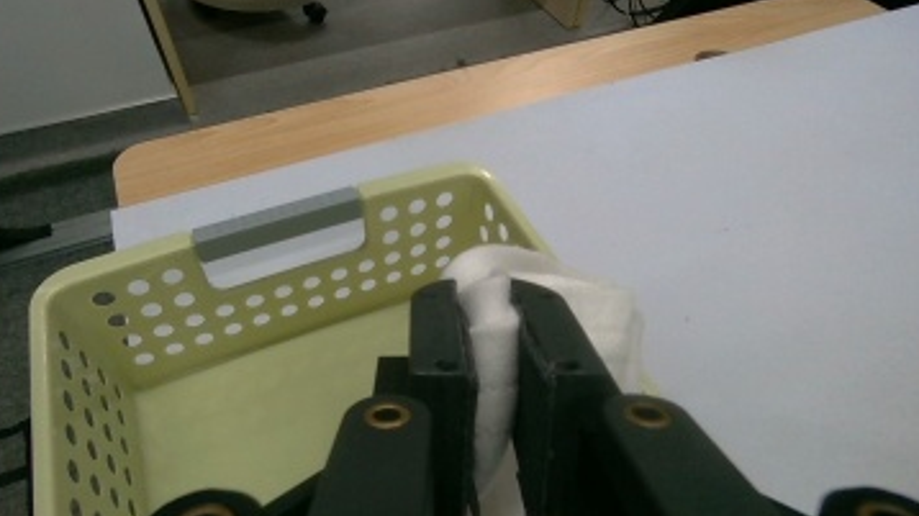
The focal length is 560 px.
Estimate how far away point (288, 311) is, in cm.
29.7
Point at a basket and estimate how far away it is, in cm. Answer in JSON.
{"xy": [198, 378], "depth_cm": 29.4}
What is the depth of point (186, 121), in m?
1.364
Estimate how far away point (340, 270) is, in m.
0.302
